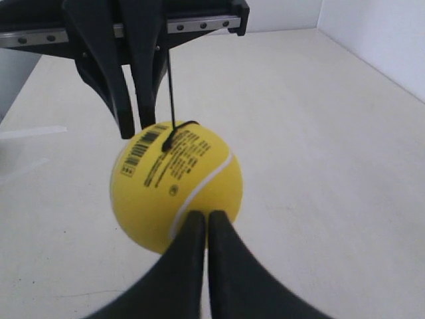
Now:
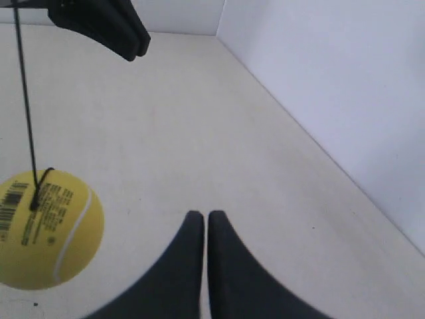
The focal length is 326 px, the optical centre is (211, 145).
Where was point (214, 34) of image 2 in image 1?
[314, 26]
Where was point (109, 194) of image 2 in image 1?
hidden
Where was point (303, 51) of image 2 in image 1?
out of view
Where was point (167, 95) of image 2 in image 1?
[265, 88]
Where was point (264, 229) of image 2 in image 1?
[397, 230]
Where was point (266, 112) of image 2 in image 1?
[385, 98]
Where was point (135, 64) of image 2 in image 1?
[232, 63]
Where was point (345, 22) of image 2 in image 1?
out of view
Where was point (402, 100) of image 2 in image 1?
out of view
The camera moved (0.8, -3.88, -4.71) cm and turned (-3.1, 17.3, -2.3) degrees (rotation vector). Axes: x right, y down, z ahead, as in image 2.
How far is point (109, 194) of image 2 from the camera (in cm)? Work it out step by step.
In image 1: hidden, so can't triangulate
Estimated depth ~ 43.4 cm
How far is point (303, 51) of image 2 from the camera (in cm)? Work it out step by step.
In image 1: out of view, so can't triangulate
Estimated depth ~ 66.0 cm
